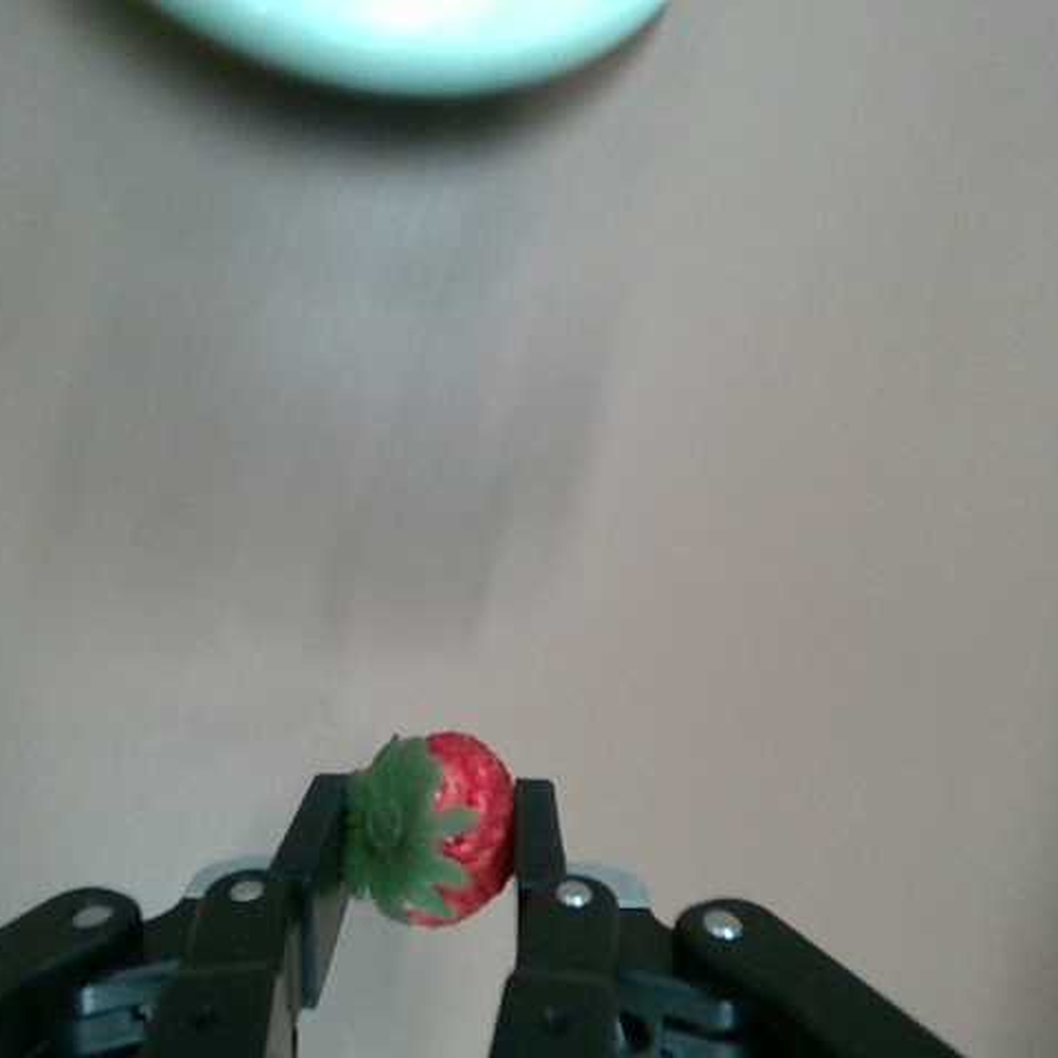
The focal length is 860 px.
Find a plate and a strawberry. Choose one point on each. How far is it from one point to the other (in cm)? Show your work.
Plate: pixel (437, 49), depth ≈ 20.5 cm
Strawberry: pixel (430, 803), depth ≈ 13.1 cm
Difference in the image plane ≈ 15.9 cm
Depth difference = 20.5 − 13.1 = 7.4 cm
Straight-line distance = √(difference in the image plane² + depth difference²) = √(15.9² + 7.4²) = 17.5 cm
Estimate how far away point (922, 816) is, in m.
0.27
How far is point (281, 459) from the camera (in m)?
0.22
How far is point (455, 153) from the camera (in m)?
0.23
